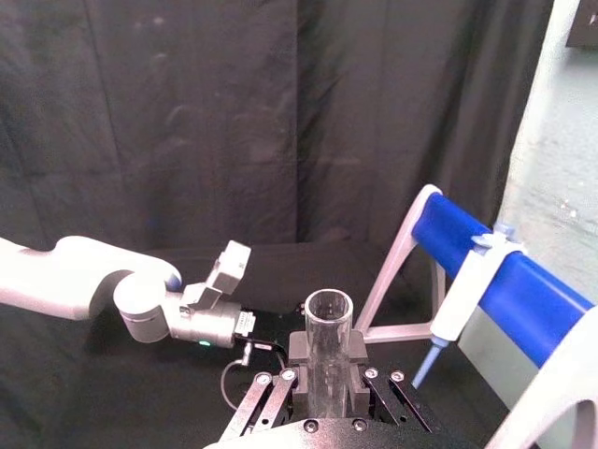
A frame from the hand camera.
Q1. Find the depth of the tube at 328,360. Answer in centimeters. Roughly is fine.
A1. It's about 16 centimeters away.

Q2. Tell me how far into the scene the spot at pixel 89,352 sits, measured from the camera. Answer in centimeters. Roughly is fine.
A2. Estimated at 56 centimeters.

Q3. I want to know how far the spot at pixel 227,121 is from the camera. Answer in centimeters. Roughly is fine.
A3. Its depth is about 76 centimeters.

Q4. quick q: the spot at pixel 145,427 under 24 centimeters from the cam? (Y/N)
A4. N

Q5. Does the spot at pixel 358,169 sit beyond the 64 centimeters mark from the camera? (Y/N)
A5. Y

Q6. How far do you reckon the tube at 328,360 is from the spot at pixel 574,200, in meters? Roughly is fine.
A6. Somewhere around 0.76 meters.

